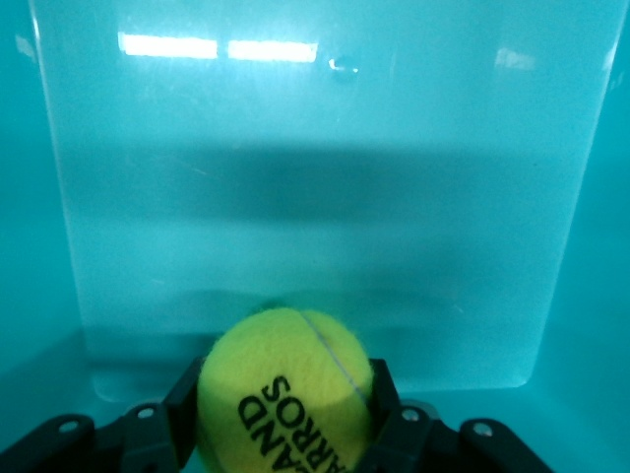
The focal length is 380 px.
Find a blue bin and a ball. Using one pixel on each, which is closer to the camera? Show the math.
Blue bin: pixel (325, 197), depth ≈ 16.0 cm
Ball: pixel (286, 389), depth ≈ 11.4 cm
Comparison: 11.4 < 16.0
Answer: ball
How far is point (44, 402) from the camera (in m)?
0.144
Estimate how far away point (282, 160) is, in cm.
15.3
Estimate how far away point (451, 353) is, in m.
0.191
